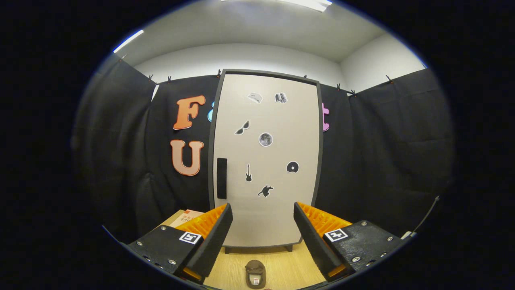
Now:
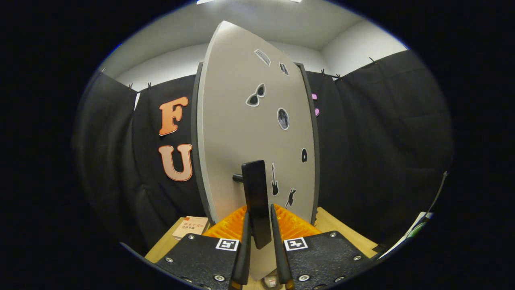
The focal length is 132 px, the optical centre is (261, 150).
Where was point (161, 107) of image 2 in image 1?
[178, 102]
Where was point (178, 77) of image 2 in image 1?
[198, 76]
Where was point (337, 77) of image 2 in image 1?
[351, 93]
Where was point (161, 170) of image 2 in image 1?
[169, 163]
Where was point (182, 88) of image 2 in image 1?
[201, 87]
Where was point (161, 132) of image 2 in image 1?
[175, 126]
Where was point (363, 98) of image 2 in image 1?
[373, 118]
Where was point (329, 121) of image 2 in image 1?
[336, 137]
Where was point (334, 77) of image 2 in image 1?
[348, 93]
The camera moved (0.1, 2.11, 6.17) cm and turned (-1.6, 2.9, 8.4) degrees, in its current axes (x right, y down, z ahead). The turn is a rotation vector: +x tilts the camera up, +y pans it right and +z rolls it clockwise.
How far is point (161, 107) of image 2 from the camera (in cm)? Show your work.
Match in image 1: (178, 102)
Lens distortion: too large to triangulate
Depth ≈ 77.2 cm
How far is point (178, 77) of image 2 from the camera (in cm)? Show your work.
Match in image 1: (198, 76)
Lens distortion: too large to triangulate
Depth ≈ 80.2 cm
